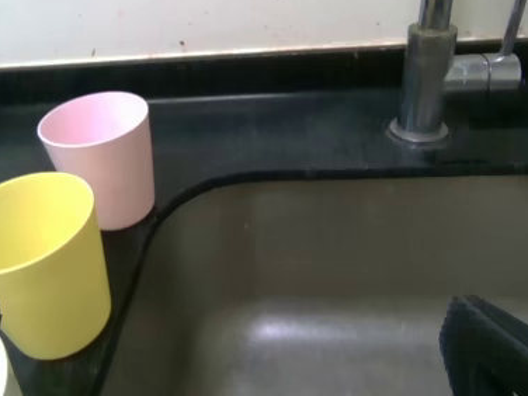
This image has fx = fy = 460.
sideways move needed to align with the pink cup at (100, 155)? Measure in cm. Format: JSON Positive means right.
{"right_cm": -9}
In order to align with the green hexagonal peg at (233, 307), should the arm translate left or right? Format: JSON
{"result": null}
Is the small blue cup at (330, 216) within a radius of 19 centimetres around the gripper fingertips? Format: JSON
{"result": null}
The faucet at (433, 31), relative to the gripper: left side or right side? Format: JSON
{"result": "right"}
